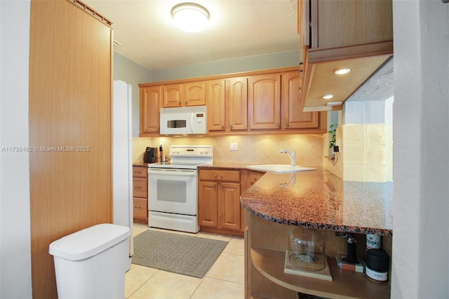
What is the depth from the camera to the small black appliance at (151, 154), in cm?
340.0
